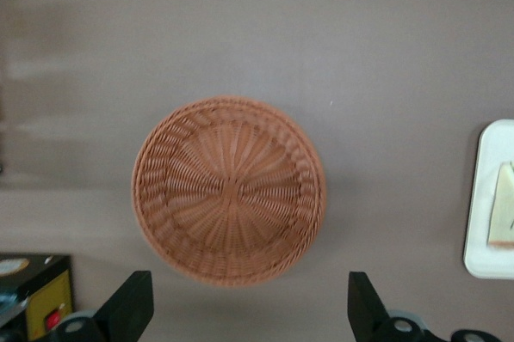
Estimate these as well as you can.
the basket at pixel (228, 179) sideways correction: left by 0.065 m
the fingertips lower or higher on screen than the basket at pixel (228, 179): lower
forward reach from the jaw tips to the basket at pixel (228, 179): 0.375 m
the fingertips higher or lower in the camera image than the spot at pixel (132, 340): higher
